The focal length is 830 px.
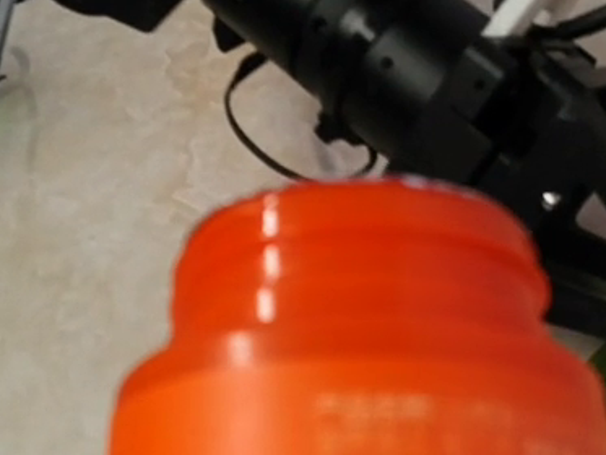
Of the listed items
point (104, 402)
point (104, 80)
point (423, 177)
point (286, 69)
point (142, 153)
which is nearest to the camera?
point (423, 177)

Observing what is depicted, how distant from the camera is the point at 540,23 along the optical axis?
0.781 ft

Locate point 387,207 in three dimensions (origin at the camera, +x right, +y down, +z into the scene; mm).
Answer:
(7, -2, 72)

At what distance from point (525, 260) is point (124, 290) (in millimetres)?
283

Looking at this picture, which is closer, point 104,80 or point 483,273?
point 483,273

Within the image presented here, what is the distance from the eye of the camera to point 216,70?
1.497 feet

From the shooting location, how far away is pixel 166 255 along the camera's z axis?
0.35 meters

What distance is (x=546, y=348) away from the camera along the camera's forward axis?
0.221ft

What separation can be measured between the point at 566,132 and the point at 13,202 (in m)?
0.30

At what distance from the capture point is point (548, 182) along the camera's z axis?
21.0 cm

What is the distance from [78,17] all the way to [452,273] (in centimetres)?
55.0

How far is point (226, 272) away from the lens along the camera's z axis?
0.243 ft

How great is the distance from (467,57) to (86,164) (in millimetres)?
265

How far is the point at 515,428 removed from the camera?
0.197 feet

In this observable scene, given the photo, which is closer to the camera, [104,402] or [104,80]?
[104,402]

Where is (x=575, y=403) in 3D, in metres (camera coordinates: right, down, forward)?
(0.023, 0.015, 0.066)

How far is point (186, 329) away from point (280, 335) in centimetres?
1.6

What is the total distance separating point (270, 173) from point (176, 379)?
31.3 centimetres

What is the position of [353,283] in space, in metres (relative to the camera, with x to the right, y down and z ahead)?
(0.004, 0.005, 0.067)

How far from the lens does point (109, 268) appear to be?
35.7 cm

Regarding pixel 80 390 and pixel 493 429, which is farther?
pixel 80 390

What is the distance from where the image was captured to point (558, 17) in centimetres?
24.4

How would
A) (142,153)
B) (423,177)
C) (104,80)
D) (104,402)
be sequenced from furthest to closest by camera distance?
1. (104,80)
2. (142,153)
3. (104,402)
4. (423,177)
